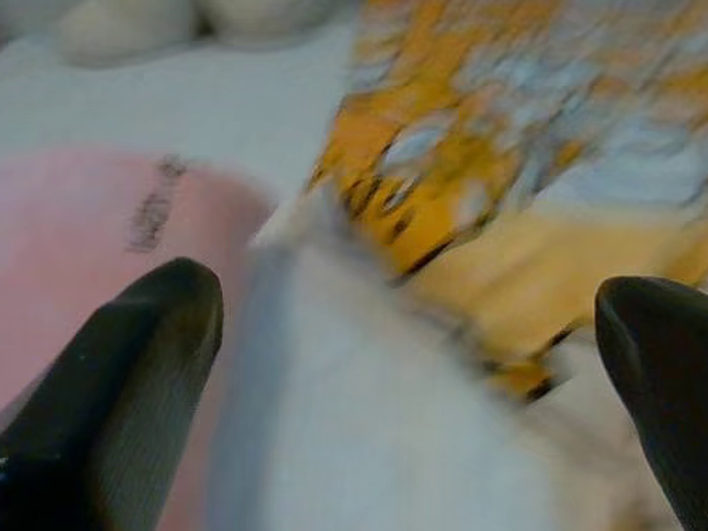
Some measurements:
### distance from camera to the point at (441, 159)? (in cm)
53.8 centimeters.

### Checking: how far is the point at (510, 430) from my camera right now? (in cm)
30.2 centimeters.

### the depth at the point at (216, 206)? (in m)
0.344 meters.

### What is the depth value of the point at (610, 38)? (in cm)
86.5 centimeters.

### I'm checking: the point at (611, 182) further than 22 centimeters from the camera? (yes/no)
Yes.

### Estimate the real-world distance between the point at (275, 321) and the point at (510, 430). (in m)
0.169 meters.

